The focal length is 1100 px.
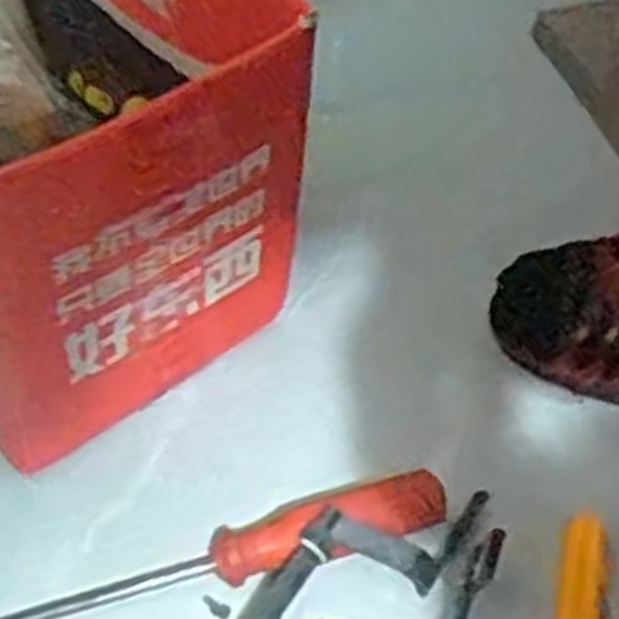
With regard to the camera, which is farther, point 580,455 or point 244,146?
point 580,455

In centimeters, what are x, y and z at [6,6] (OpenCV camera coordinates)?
(-15.1, -15.1, 54.5)

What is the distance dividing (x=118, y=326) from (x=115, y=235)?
0.177 feet

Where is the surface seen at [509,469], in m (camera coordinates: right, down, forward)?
(0.090, 0.071, 0.499)

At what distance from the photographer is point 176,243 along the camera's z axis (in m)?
0.43

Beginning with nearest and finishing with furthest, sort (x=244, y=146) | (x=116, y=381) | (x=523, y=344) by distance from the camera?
(x=244, y=146) < (x=116, y=381) < (x=523, y=344)

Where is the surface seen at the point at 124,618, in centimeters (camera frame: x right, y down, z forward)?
(-7.4, 12.3, 44.2)

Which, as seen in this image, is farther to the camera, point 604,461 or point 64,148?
point 604,461

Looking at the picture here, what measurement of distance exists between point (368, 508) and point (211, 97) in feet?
0.59

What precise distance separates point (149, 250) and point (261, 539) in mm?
124

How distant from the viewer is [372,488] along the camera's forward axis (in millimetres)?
455

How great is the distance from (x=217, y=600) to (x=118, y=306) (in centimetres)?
12.5

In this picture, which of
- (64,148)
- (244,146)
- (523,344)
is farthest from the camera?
(523,344)

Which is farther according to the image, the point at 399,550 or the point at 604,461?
the point at 604,461

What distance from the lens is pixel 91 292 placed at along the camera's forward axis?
41.1 centimetres

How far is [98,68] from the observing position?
556mm

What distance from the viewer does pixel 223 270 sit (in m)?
0.47

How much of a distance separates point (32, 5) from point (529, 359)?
0.30 m

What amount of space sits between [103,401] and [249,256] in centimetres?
8.7

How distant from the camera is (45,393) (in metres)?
0.44

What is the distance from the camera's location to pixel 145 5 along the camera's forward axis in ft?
1.56

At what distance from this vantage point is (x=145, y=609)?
1.457ft

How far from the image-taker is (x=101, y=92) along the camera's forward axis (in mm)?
546
